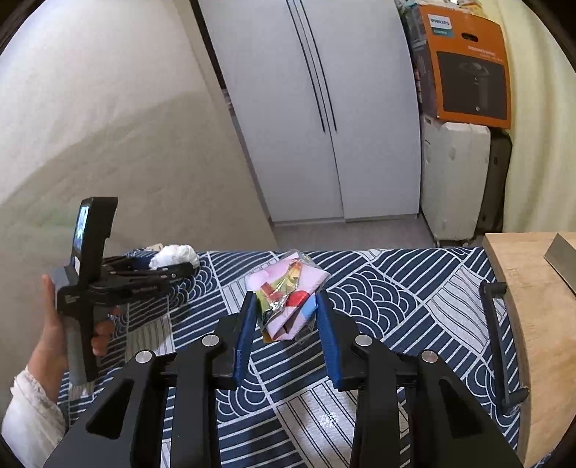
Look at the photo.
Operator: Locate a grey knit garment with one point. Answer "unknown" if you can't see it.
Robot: unknown
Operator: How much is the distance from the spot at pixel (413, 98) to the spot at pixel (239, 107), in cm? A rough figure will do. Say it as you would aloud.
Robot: Ninety-seven centimetres.
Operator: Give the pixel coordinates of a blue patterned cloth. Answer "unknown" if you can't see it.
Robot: (417, 291)
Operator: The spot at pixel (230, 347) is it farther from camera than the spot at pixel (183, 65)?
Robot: Nope.
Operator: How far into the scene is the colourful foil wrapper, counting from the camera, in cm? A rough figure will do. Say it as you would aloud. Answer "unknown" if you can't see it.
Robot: Twelve centimetres.
